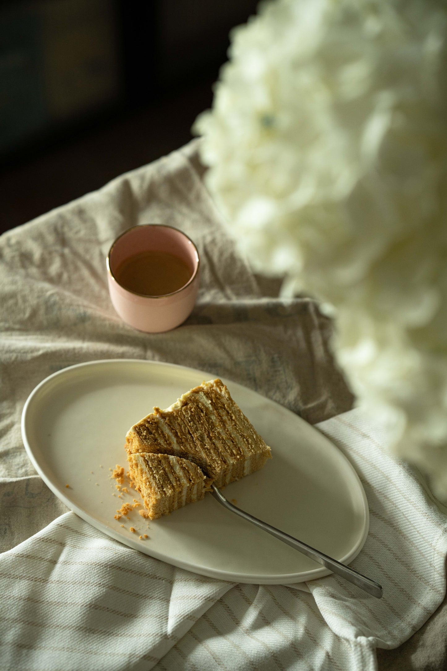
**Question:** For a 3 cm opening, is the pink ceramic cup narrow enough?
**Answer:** No.

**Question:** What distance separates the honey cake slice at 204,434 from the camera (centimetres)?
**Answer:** ~64.8 cm.

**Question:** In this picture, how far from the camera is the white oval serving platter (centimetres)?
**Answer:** ~63.1 cm.

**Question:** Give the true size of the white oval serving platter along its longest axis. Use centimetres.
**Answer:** ~27.0 cm.

